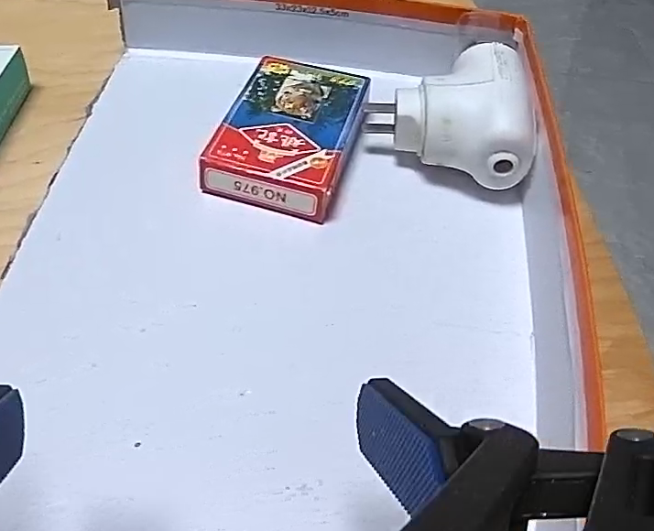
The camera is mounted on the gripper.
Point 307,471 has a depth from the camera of 0.229 m.
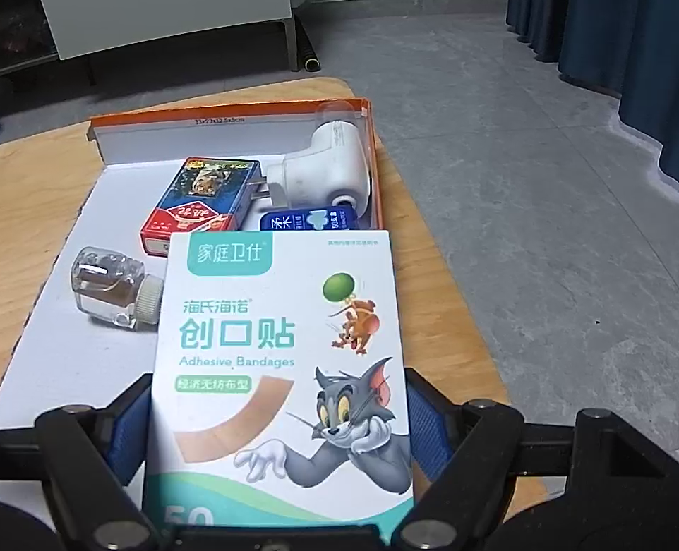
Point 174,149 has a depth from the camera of 0.404 m.
